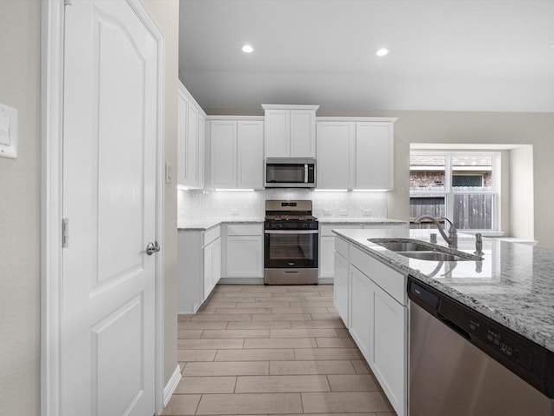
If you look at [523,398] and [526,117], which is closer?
[523,398]

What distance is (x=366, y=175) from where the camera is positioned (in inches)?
173

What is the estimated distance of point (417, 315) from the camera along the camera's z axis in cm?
126

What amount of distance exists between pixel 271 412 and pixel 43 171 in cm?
159

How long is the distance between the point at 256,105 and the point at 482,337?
171 inches

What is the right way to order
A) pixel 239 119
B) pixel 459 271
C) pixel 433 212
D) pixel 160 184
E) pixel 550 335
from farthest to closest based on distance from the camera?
pixel 433 212 → pixel 239 119 → pixel 160 184 → pixel 459 271 → pixel 550 335

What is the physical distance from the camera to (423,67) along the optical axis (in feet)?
13.3

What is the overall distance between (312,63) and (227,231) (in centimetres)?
254

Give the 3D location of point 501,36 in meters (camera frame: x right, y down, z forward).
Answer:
(2.50, -1.91, 3.28)

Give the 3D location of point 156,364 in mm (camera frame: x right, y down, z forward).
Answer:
(-639, 824, 1555)

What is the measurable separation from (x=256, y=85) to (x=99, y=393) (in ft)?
13.5

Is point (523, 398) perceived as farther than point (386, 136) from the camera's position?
No

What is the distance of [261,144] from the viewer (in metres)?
4.32

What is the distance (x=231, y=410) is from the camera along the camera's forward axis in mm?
1632

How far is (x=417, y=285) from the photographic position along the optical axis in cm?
123

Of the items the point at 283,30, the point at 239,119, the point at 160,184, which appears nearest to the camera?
the point at 160,184

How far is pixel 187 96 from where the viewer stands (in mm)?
3381

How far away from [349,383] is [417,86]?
4240 millimetres

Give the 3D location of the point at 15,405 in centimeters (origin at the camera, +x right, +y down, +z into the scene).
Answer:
(-65, 49, 73)

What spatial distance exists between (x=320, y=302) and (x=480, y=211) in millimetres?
3841

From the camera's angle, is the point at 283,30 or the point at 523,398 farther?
the point at 283,30

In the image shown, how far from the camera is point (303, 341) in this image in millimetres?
2413

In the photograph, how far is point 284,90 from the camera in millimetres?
4441
